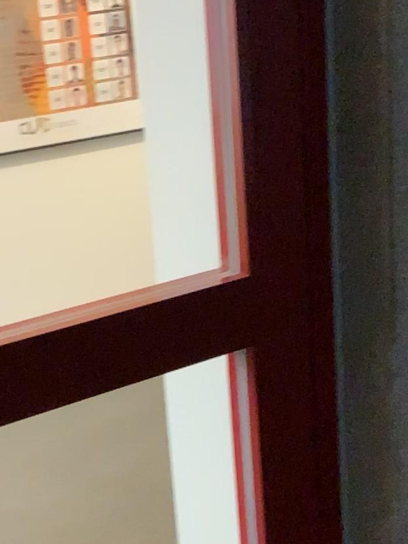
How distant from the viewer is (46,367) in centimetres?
113

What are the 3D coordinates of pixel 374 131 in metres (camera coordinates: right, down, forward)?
(0.20, -0.17, 1.28)

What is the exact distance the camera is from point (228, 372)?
4.35ft

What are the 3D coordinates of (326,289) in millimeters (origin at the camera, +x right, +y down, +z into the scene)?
(156, 22, 1372)

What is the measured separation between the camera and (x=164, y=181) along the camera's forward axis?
1.85 metres

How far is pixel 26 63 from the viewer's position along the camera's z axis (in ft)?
13.1

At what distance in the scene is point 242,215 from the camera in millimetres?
1251

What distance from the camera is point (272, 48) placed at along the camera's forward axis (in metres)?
1.23

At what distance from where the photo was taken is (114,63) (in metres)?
4.28

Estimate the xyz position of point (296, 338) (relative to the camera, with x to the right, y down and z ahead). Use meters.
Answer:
(0.12, 0.08, 1.35)

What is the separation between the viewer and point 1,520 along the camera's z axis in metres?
2.95

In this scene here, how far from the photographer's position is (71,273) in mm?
4330
